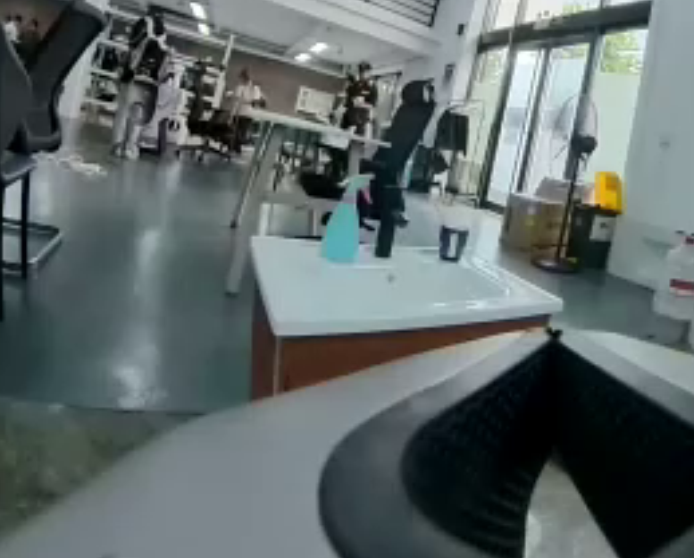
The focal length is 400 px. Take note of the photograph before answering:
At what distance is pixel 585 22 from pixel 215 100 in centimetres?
484.6

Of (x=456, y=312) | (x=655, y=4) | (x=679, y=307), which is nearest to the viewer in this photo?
(x=456, y=312)

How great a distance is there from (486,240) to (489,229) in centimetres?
55.4

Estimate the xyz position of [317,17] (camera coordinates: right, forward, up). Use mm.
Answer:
(-724, 5504, 3713)

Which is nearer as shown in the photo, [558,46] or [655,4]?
[655,4]

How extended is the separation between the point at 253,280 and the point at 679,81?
3.29 metres

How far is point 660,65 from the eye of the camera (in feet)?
7.53

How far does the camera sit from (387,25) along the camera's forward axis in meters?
5.70

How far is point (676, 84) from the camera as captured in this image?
2.18 m

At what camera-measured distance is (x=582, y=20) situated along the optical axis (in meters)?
3.27

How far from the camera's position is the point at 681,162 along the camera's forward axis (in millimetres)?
2251

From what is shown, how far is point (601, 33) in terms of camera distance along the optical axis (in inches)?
122.51

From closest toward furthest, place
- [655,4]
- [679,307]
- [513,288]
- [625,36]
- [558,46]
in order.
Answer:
[513,288] → [679,307] → [655,4] → [625,36] → [558,46]

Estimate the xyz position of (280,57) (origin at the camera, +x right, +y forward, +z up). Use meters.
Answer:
(-1.585, 7.642, 4.115)

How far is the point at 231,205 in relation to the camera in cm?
332.7

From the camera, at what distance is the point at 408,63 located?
6874 mm

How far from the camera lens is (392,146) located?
7.293 feet

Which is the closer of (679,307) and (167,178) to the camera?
(679,307)

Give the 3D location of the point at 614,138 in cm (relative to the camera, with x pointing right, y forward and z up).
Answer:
(247.7, 310.8, 126.6)

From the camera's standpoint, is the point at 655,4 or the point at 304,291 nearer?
the point at 304,291

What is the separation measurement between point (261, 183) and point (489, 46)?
4941 mm

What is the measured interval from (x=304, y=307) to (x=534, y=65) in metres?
4.86

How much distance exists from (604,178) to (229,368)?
314.3 centimetres
